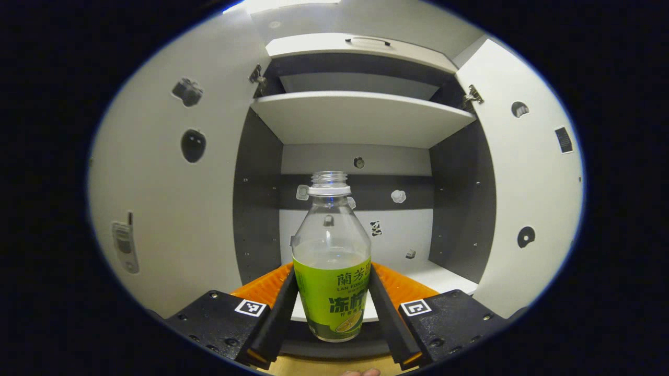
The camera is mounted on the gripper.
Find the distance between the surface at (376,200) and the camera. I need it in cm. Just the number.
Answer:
48.2
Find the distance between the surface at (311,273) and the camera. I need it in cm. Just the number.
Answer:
9.8
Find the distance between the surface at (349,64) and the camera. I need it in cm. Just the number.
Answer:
29.7
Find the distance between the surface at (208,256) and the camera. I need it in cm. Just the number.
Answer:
14.7
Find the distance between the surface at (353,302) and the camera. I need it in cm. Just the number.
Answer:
10.2
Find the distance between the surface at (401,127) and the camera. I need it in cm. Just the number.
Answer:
36.7
